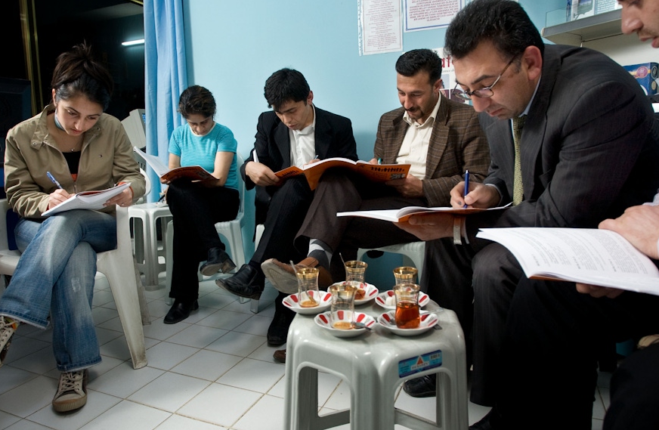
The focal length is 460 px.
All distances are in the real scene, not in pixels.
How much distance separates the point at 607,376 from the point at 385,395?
1112 mm

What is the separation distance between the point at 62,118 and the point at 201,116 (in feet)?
2.49

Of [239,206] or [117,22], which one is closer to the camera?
[239,206]

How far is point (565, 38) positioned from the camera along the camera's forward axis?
6.69 feet

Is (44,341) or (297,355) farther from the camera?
(44,341)

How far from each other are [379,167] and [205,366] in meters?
0.98

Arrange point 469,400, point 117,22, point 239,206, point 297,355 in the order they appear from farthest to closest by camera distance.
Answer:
1. point 117,22
2. point 239,206
3. point 469,400
4. point 297,355

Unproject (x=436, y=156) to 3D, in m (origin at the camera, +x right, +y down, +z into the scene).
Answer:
(0.43, -0.24, 1.87)

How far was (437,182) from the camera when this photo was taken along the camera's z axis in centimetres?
180

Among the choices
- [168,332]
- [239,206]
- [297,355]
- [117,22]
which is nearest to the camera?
[297,355]

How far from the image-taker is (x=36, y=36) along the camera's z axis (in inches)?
146

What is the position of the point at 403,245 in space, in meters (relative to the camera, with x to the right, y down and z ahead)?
(0.29, 0.12, 1.78)

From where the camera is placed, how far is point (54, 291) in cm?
150

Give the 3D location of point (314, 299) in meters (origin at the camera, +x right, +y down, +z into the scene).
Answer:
(-0.04, 0.21, 1.16)

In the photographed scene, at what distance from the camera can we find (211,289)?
2.66m

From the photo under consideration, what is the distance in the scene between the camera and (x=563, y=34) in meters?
2.00

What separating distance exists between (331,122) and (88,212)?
1.14 metres

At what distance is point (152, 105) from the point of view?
9.73 ft

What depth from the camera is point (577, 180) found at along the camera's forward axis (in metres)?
1.09

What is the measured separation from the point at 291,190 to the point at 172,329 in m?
0.85

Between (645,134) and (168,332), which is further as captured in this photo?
(168,332)

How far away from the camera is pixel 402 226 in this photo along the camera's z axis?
122 centimetres

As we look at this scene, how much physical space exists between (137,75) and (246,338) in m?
3.56
